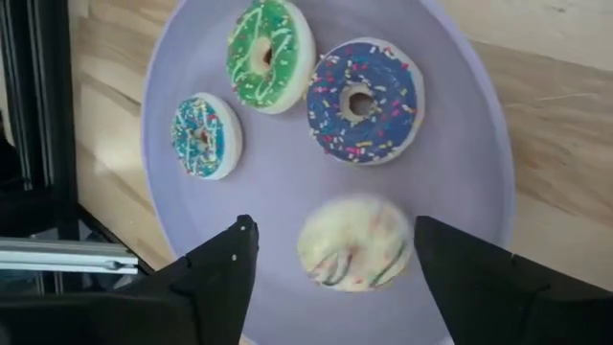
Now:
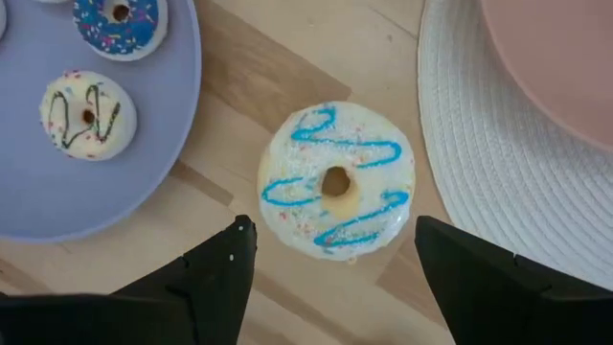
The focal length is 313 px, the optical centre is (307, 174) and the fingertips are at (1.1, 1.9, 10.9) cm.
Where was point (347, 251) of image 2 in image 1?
out of view
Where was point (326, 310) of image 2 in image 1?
out of view
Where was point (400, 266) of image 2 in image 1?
out of view
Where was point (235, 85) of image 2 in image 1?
[545, 167]
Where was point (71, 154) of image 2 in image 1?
[337, 292]
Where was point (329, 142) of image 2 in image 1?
out of view
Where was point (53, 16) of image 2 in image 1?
[283, 121]
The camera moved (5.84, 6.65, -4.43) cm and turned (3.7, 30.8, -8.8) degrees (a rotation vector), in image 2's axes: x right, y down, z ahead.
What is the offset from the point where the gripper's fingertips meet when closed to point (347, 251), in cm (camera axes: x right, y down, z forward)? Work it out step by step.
In image 1: out of view, so can't triangulate
Depth by eye ≈ 15.8 cm
Right of the camera = (x - centre x) × depth / focal length = (347 - 307) × 15.8 / 313 = 2.0 cm
Down from the camera = (y - centre y) × depth / focal length = (251 - 174) × 15.8 / 313 = 3.9 cm
From the fingertips = (right, down, depth) - fingertips = (2.0, 3.9, 15.8) - (1.1, 1.9, 10.9) = (0.9, 2.0, 4.9) cm
Between the fingers? no
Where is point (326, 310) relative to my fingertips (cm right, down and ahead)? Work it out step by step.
In image 1: out of view, so can't triangulate
Depth by eye ≈ 19.2 cm
Right of the camera = (x - centre x) × depth / focal length = (326 - 307) × 19.2 / 313 = 1.2 cm
Down from the camera = (y - centre y) × depth / focal length = (310 - 174) × 19.2 / 313 = 8.3 cm
From the fingertips = (right, down, depth) - fingertips = (1.2, 8.3, 19.2) - (1.1, 1.9, 10.9) = (0.1, 6.4, 8.3) cm
Between the fingers? no
